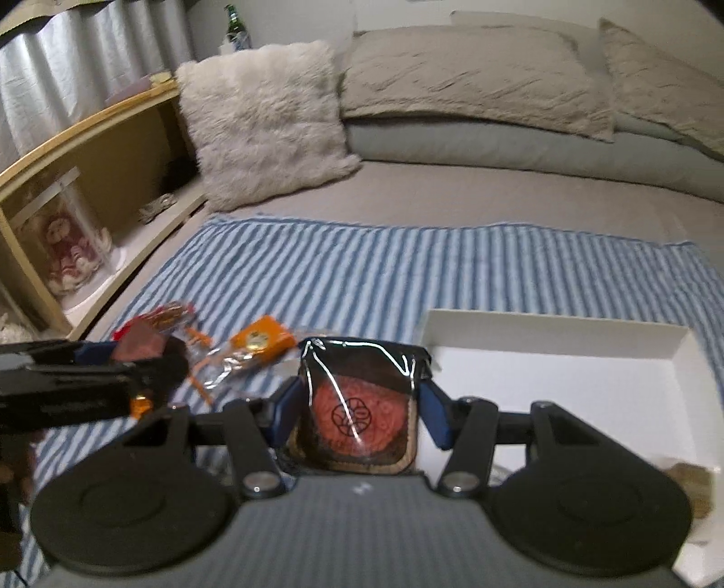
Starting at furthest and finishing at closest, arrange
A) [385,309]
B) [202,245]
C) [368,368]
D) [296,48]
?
1. [296,48]
2. [202,245]
3. [385,309]
4. [368,368]

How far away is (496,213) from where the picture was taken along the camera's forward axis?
0.571 m

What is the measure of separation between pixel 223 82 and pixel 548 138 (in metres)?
0.758

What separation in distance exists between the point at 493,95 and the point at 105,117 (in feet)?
2.739

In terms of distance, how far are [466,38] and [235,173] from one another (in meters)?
0.732

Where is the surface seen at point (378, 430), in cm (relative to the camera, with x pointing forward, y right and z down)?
(12.7, 0.6, 4.9)

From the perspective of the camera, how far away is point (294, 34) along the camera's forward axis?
88.8 centimetres

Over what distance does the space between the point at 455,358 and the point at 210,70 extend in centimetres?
74.0

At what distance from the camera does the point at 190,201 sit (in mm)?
692

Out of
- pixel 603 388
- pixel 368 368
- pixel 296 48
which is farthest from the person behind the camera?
pixel 296 48

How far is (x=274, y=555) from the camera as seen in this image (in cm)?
3.9

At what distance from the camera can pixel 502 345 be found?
13.12 inches

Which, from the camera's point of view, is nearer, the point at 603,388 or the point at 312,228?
the point at 603,388

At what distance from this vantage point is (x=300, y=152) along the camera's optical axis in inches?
26.21

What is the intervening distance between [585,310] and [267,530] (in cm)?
43.3

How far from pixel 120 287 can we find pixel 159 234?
0.488ft

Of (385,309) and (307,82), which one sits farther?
(307,82)

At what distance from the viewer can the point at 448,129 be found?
714 mm

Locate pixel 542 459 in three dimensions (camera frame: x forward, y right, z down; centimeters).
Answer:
(5.9, 3.8, 3.2)

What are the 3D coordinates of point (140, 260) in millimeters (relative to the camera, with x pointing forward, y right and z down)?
(559, -442, -95)

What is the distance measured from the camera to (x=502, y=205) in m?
0.591

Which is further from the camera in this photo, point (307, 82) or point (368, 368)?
point (307, 82)

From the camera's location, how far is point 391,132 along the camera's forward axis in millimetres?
752
